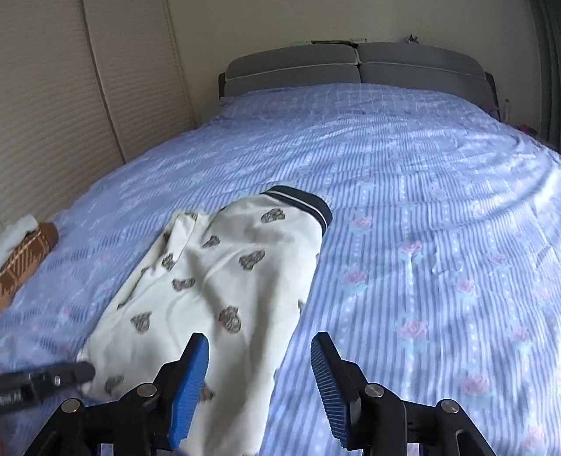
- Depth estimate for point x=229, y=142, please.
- 68.4 centimetres
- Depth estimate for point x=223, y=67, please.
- 185.4 centimetres
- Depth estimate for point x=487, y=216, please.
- 26.0 centimetres
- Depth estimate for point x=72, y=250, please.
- 35.0 centimetres
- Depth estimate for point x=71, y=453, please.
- 3.2 centimetres
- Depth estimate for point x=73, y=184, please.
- 110.1 centimetres
